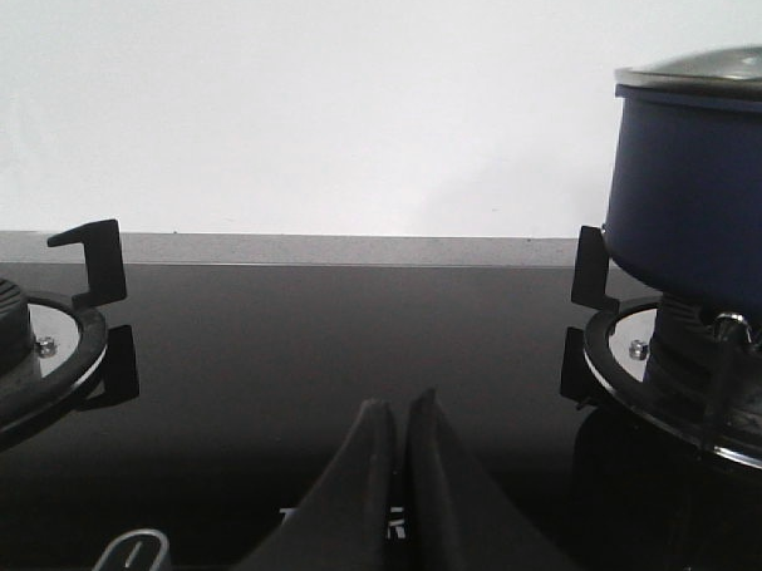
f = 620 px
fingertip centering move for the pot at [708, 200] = right by 125 mm, up by 10 mm
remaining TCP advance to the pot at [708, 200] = 145 mm
